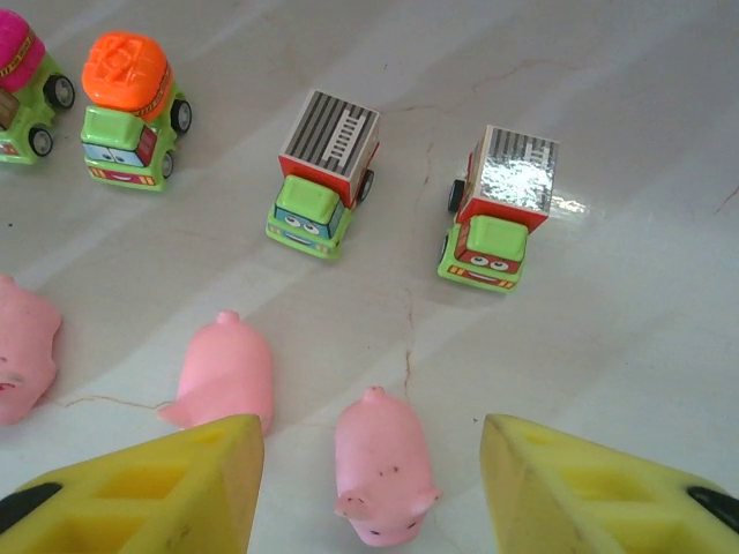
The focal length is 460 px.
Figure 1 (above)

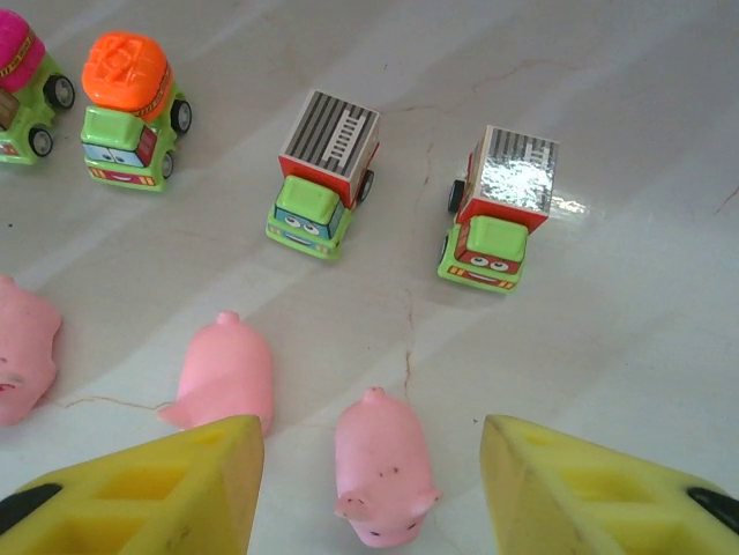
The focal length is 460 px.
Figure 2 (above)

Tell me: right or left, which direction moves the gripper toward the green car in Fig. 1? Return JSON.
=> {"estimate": "left"}
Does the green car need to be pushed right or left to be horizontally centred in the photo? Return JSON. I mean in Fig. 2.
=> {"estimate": "right"}
